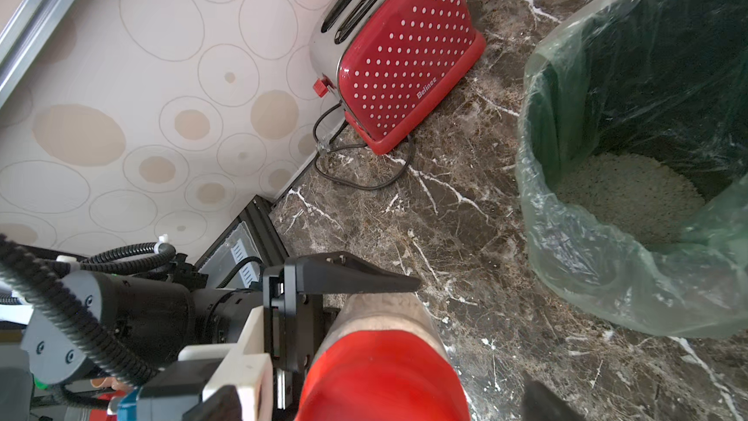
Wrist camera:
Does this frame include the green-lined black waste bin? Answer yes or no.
yes

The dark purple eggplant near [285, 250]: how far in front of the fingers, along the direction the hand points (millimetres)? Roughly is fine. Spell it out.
not found

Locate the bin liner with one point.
[639, 290]

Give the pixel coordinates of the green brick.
not in the image

